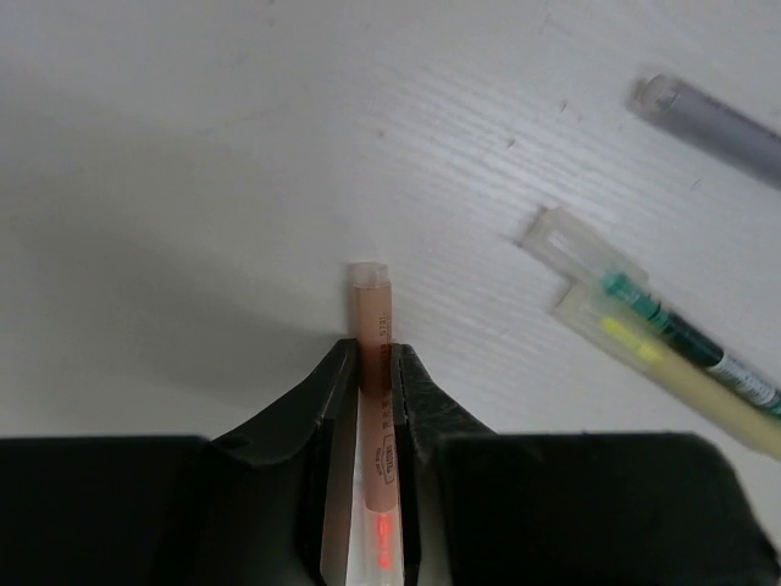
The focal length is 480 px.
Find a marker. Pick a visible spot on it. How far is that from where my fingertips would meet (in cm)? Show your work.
Where the fingertips would meet: pixel (375, 351), depth ~ 14.9 cm
Marker: pixel (681, 336), depth ~ 16.0 cm
Ahead = object depth - fingertip depth = 16.0 - 14.9 = 1.1 cm
Right of the fingertips ~ 10.3 cm
Down from the fingertips ~ -0.4 cm
Straight-line distance = sqrt(ahead**2 + right**2 + down**2) = sqrt(1.1**2 + 10.3**2 + (-0.4)**2) = 10.4 cm
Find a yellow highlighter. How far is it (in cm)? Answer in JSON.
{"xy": [594, 316], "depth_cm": 15.8}
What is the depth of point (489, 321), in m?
0.16
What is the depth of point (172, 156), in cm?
13.0
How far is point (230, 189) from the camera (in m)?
0.14
